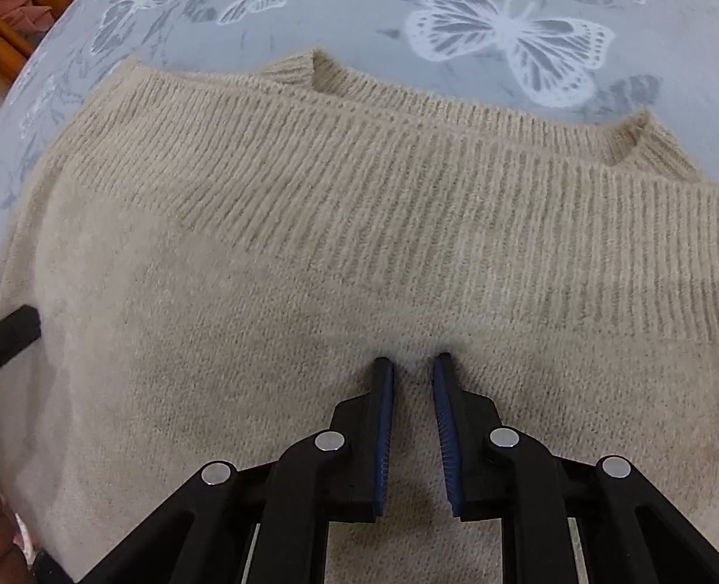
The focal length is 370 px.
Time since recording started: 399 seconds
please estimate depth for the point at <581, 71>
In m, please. Approximately 0.148 m.
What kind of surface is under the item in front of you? Pale blue-grey fabric with white butterflies
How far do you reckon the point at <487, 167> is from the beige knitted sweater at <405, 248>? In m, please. Approximately 0.048 m.
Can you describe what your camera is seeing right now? A black two-jawed gripper is positioned over a beige knitted garment with a ribbed band, which lies on a pale blue-grey patterned fabric.
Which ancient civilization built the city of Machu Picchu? Machu Picchu was built by the Inca civilization.
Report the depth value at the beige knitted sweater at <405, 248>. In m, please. Approximately 0.130 m.
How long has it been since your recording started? It has been 399 seconds since the recording started.
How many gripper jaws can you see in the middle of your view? Two jaws
